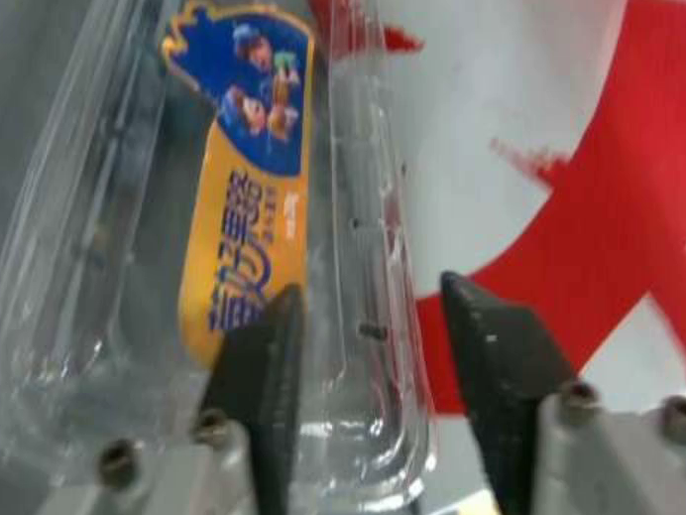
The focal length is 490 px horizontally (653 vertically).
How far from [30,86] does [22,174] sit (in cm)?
2.4

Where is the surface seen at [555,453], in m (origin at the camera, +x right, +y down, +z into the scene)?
(0.036, 0.025, 0.081)

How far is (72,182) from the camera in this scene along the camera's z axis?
14.5 cm

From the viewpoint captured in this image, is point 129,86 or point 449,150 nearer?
point 129,86

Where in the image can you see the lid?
[253,213]

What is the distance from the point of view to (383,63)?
273mm

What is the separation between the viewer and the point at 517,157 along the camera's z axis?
21.3cm

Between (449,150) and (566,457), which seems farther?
(449,150)

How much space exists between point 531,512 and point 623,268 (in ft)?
0.414

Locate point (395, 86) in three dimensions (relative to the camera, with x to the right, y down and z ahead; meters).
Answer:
(0.028, -0.070, 0.266)

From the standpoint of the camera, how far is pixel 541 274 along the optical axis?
20.7cm

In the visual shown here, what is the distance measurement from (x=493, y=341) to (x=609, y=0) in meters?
0.141

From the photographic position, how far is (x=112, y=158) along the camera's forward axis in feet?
0.517

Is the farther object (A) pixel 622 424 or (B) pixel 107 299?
(B) pixel 107 299

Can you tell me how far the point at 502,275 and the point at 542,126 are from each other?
50 millimetres

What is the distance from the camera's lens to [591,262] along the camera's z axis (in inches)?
7.67

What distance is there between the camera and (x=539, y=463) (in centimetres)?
8.6

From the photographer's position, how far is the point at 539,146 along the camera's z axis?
20.6 centimetres
